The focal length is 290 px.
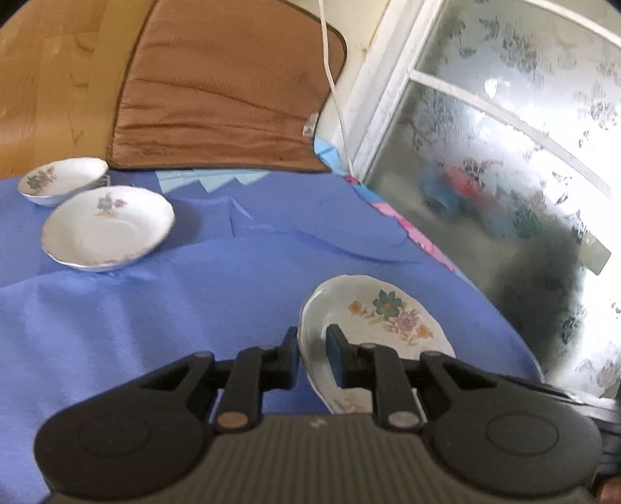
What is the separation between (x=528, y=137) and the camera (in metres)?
0.350

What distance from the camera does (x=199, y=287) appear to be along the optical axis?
0.615 feet

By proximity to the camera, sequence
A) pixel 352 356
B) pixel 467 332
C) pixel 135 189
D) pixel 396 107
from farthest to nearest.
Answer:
pixel 396 107
pixel 467 332
pixel 135 189
pixel 352 356

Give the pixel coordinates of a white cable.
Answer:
(326,57)

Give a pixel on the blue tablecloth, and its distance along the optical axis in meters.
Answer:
(194, 302), 0.177 meters

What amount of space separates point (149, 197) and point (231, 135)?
25.7cm

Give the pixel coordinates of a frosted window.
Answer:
(504,155)

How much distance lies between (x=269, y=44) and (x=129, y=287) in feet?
1.372

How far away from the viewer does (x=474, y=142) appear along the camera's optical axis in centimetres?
43.0

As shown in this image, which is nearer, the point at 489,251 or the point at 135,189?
the point at 135,189

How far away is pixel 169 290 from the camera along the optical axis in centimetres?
17.6

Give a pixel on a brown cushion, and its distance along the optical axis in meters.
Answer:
(220, 88), 0.370 meters

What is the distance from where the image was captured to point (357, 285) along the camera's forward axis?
195 mm

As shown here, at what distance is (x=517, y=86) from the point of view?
33.4 centimetres

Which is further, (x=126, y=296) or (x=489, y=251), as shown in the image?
(x=489, y=251)

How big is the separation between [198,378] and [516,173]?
51.7 centimetres

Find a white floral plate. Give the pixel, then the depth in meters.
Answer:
(389,313), 0.196 meters

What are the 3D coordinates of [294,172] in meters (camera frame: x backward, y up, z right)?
(-0.425, 0.141, -0.037)

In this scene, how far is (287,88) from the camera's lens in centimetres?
43.9

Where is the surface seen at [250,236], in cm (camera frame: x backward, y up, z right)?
(-25.2, 2.6, -6.0)

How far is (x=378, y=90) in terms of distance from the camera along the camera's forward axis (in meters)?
0.528

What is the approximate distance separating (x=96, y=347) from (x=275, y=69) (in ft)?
1.533
